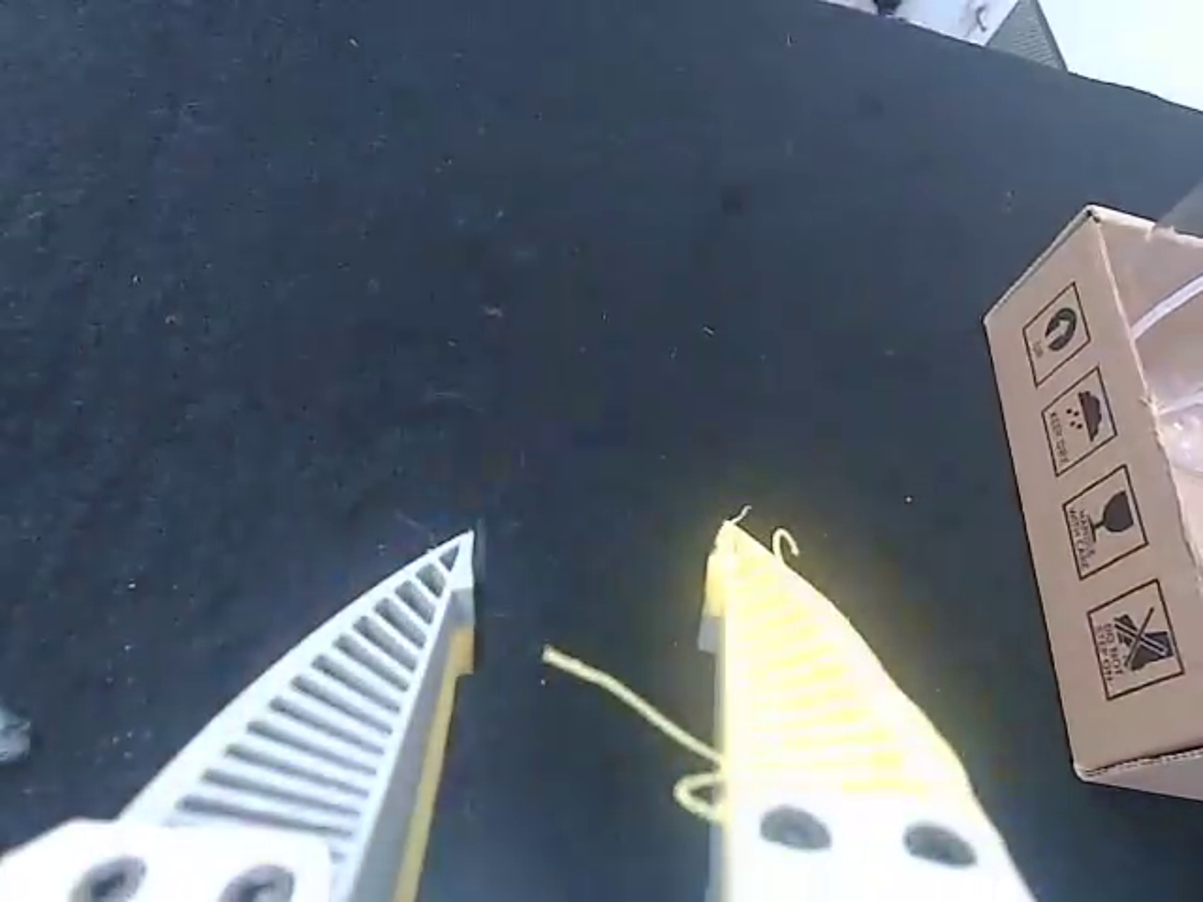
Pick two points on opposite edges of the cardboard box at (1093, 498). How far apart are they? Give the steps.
True size ≈ 15.6 cm
Edge pixels: (1093, 207), (1093, 780)
Size in the image = 780 − 207 = 573 px
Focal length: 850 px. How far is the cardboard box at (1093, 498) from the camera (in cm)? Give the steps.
Depth = focal length × true size ÷ size in the image = 850 × 15.6 ÷ 573 = 23.1 cm
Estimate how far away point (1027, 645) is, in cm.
22.2
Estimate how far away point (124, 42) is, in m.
0.269
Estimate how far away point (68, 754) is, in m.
0.161
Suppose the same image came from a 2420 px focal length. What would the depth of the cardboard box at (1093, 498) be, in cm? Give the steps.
Depth = focal length × true size ÷ size in the image = 2420 × 15.6 ÷ 573 = 65.9 cm
